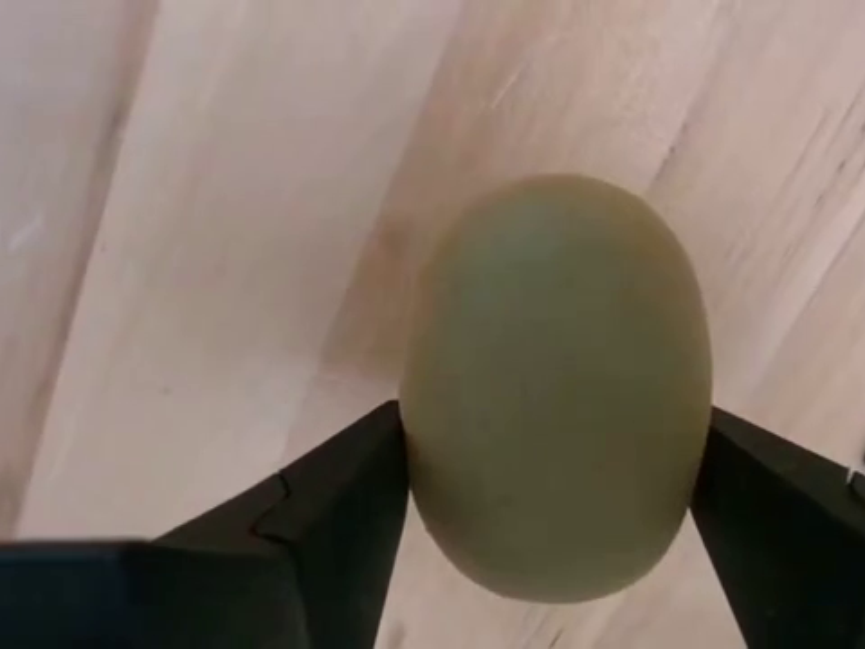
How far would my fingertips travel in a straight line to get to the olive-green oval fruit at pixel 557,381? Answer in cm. Close to 3.2 centimeters.
